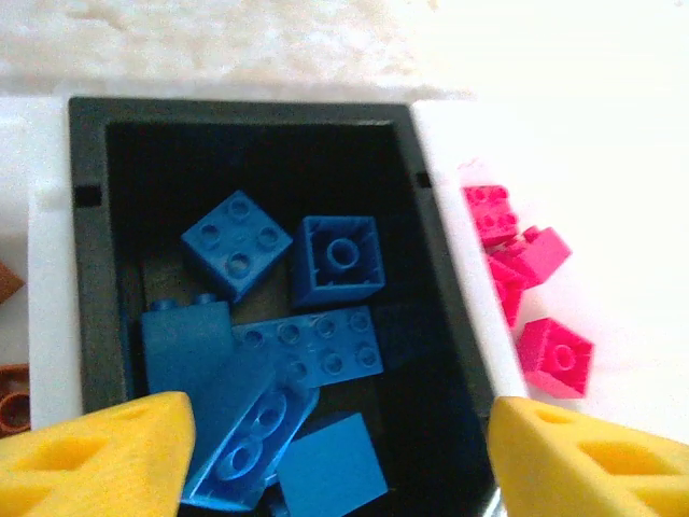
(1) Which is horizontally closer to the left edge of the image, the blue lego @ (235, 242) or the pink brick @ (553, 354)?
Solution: the blue lego
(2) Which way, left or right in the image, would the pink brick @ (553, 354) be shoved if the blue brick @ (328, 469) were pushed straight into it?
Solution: right
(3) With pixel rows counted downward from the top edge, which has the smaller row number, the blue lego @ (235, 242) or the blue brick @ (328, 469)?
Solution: the blue lego
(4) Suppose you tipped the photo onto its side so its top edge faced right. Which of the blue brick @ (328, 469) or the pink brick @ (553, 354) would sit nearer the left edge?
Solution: the blue brick
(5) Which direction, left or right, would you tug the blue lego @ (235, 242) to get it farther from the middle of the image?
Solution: left
